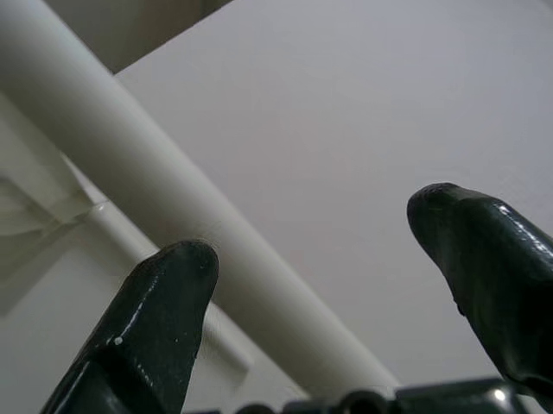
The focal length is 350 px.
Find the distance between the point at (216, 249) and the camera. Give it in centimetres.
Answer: roughly 11.1 cm
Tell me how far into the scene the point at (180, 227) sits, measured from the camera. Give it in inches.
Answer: roughly 4.4 in
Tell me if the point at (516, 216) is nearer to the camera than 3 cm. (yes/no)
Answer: no
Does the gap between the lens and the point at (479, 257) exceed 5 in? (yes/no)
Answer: no
